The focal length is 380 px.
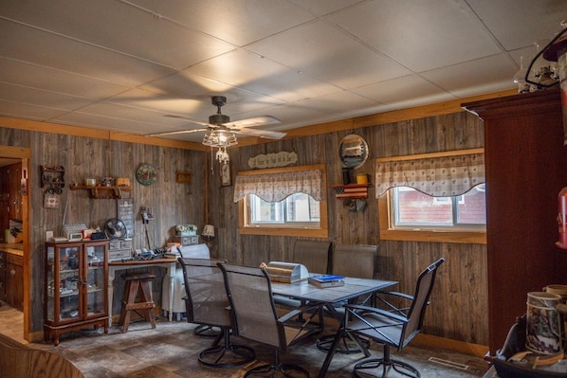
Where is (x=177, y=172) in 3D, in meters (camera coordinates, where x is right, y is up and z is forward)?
(-1.57, 0.24, 5.67)

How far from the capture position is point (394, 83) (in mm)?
3198

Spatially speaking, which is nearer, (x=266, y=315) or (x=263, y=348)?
(x=266, y=315)

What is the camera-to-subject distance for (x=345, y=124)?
450cm

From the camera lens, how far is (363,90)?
133 inches

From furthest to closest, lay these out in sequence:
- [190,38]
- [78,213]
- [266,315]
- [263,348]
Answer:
[78,213]
[263,348]
[266,315]
[190,38]

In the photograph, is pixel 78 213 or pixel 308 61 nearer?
pixel 308 61

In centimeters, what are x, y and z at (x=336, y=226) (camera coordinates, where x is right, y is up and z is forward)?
(64, -46, 457)

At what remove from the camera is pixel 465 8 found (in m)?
1.96

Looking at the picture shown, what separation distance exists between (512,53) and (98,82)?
3.07 metres

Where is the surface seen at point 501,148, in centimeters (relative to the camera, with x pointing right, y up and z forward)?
(76, 14, 130)

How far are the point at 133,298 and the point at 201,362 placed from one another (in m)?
1.57

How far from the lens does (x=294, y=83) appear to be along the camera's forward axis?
3157 millimetres

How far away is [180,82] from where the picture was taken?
306 cm

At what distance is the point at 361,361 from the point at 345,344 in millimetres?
321

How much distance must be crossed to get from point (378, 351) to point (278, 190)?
233 centimetres

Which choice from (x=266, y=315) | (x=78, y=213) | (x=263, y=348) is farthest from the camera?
(x=78, y=213)

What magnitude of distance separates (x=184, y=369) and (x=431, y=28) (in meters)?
3.32

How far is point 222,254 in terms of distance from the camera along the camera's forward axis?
580 cm

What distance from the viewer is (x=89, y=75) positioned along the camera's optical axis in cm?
286

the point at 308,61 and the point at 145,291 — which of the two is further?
the point at 145,291

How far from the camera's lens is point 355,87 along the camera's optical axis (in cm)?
328

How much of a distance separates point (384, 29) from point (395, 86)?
1154 millimetres
